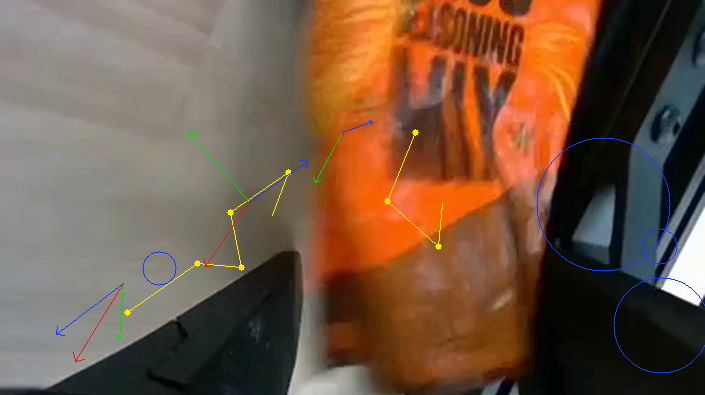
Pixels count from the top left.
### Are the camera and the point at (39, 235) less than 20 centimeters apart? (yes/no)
yes

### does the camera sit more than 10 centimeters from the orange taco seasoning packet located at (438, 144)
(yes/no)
no

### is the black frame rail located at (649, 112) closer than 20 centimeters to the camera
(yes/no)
yes

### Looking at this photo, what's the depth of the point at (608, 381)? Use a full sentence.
The scene depth at the point at (608, 381) is 8.1 centimeters.

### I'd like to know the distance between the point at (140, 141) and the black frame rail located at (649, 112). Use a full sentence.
Measured in 3D, the distance from the point at (140, 141) to the black frame rail located at (649, 112) is 10.8 centimeters.

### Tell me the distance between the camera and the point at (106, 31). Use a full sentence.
The point at (106, 31) lies at roughly 8.3 centimeters from the camera.

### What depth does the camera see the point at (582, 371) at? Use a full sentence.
Relative to the camera, the point at (582, 371) sits at a depth of 8.9 centimeters.

